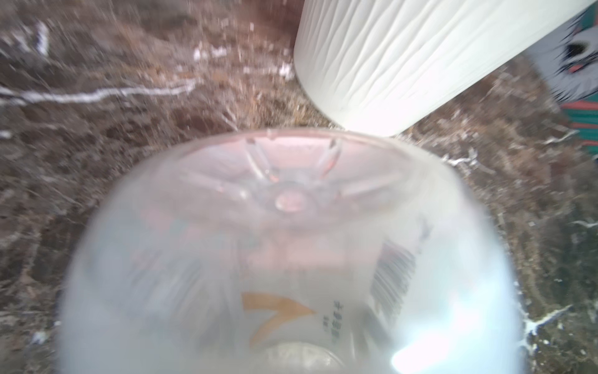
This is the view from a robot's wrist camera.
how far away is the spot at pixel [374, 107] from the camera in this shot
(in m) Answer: 0.241 m, roughly.
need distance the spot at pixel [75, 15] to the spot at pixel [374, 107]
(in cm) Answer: ~35.9 cm
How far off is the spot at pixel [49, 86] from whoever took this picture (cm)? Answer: The depth is 20.7 cm.
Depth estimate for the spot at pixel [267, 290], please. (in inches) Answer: The spot at pixel [267, 290] sits about 5.2 in away.
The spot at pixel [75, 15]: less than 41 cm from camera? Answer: yes
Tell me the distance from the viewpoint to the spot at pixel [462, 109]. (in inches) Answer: It's about 15.6 in away.
